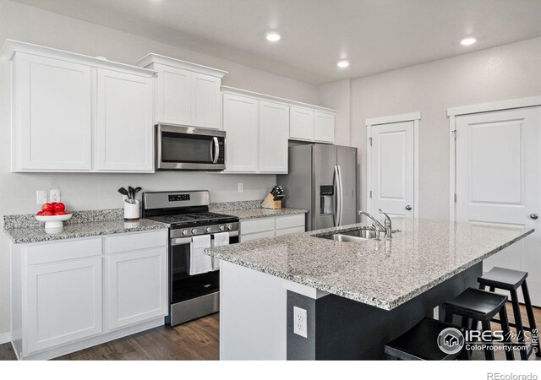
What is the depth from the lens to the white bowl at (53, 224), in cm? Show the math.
Edge pixels: (34, 217), (72, 215)
Physical span across the view ≈ 27.1 cm
Apparent span = √((72 - 34)² + (217 - 215)²) = 38 px
Focal length ≈ 360 px
Distance = focal length · physical span / apparent span = 360 · 27.1 / 38 = 256.7 cm
